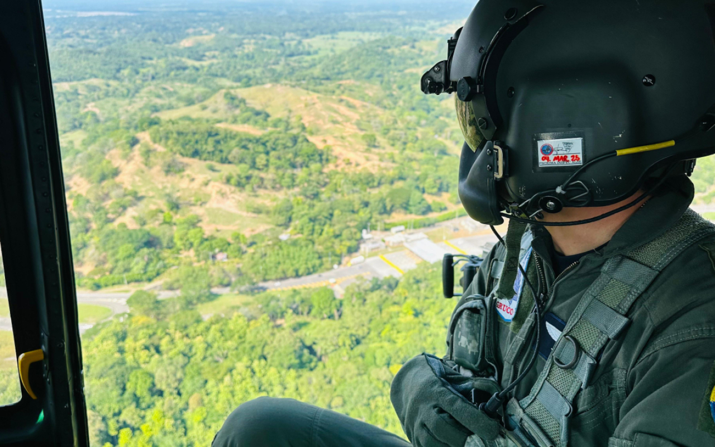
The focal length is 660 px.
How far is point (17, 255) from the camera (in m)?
1.30
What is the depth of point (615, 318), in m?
0.84
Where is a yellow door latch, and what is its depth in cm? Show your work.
Pixel: (25, 367)
Edge pixels: (27, 393), (31, 350)
Span in the image = sqrt((31 - 27)**2 + (393 - 350)**2) = 43 px
Actual span ~ 8.6 cm
Depth = focal length * actual span / span in the image = 660 * 8.6 / 43 = 132.0 cm
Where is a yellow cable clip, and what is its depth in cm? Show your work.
Pixel: (645, 148)
Edge pixels: (615, 153), (674, 142)
Span in the image = sqrt((674 - 615)**2 + (153 - 142)**2) = 60 px
Actual span ~ 7.7 cm
Depth = focal length * actual span / span in the image = 660 * 7.7 / 60 = 84.7 cm
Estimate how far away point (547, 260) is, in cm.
99.0
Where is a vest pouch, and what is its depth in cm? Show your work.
Pixel: (470, 337)
Edge pixels: (469, 300), (472, 372)
Span in the image = sqrt((472 - 469)**2 + (372 - 300)**2) = 72 px
Actual span ~ 12.2 cm
Depth = focal length * actual span / span in the image = 660 * 12.2 / 72 = 111.8 cm
